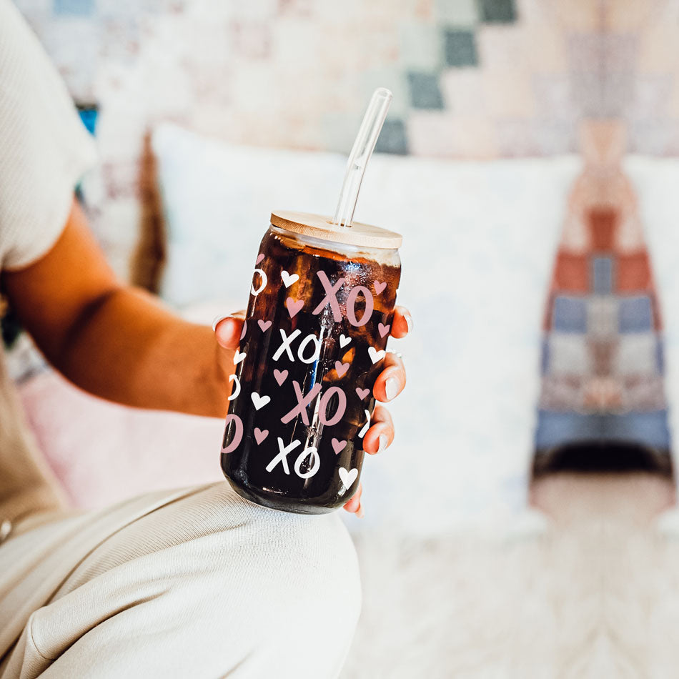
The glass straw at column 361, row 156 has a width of 0.010 m.
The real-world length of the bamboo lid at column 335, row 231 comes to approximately 0.062 m.
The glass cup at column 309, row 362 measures 0.068 m across.
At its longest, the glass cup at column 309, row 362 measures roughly 0.139 m.
